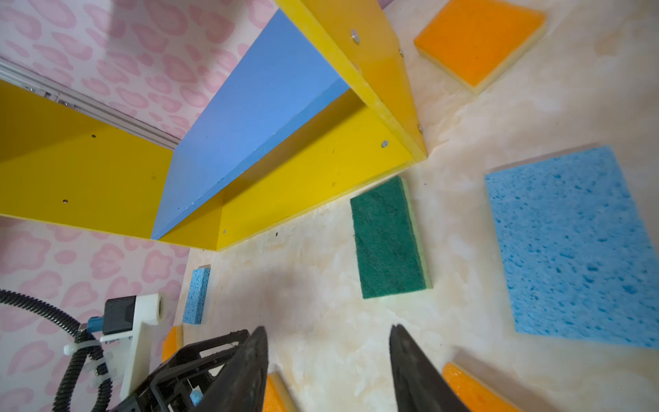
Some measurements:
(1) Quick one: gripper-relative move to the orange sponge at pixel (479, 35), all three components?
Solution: 16.1 centimeters to the right, 12.9 centimeters up, 22.5 centimeters forward
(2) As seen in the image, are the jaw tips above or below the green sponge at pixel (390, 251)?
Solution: below
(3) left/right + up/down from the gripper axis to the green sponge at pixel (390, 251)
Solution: 6.8 centimeters to the right, 6.1 centimeters down
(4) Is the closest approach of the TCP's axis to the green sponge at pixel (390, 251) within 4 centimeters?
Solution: no
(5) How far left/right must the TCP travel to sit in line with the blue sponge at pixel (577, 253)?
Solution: 17.1 centimeters to the right
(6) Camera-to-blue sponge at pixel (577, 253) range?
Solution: 15.6 centimeters
